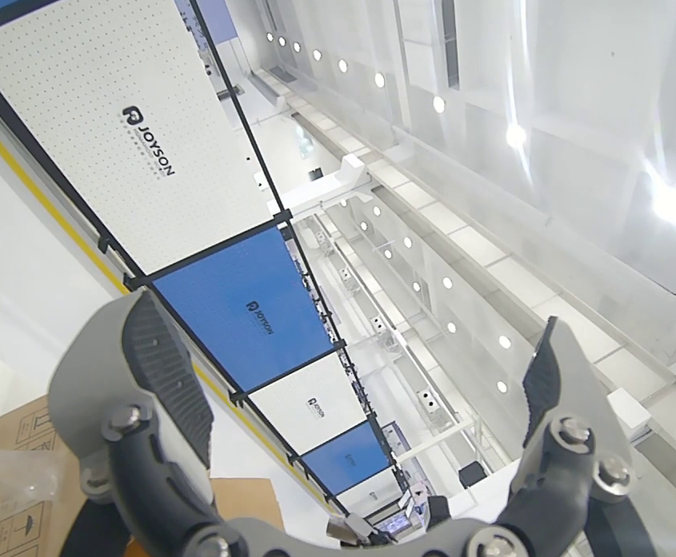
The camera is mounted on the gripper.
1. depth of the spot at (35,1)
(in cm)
163.9
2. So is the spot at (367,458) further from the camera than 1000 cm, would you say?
No.
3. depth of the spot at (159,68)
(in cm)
196.1
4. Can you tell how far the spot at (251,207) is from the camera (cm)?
261.4
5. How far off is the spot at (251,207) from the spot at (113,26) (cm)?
116.5
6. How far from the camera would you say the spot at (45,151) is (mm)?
1990
